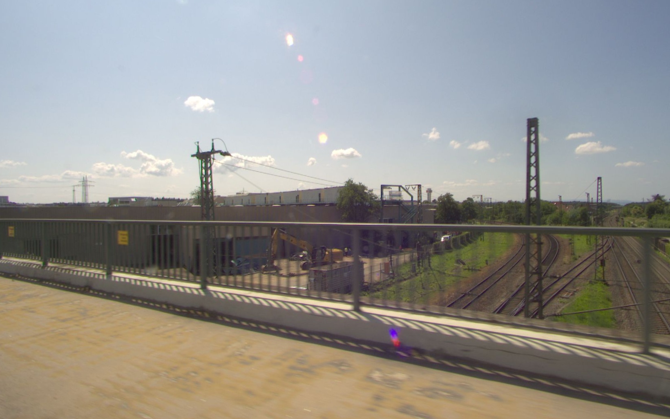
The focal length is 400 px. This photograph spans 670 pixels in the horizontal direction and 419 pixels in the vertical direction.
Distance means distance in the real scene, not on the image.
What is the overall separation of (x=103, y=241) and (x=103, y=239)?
0.03 metres

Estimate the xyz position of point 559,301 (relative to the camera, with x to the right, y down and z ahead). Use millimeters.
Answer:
(22591, 8895, 39250)

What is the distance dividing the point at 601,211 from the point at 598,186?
307 cm

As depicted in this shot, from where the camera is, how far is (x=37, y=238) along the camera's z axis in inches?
343

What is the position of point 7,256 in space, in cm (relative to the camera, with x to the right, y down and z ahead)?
(-767, 107, 978)

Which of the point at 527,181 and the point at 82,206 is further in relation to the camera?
the point at 82,206

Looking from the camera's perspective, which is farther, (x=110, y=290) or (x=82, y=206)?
(x=82, y=206)

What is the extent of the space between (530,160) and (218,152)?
1684 centimetres

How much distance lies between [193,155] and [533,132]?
1904cm

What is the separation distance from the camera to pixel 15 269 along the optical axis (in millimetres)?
8759

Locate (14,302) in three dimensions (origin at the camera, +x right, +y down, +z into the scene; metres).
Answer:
(-4.73, 1.33, 6.14)

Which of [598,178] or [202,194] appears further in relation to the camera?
[598,178]

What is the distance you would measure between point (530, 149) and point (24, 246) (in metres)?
16.0

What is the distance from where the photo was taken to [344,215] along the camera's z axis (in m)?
78.9

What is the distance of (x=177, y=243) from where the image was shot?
19.4 feet

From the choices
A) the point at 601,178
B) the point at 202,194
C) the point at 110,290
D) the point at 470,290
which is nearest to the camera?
the point at 110,290

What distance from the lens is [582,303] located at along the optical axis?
37.6 metres

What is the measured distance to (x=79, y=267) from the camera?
778cm

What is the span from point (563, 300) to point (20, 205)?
70.4m

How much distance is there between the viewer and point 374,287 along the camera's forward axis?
45895 mm

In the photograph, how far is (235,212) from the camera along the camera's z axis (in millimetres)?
73068

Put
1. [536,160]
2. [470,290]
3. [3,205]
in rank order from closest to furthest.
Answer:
[536,160] → [470,290] → [3,205]

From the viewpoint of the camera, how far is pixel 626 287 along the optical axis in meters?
46.2
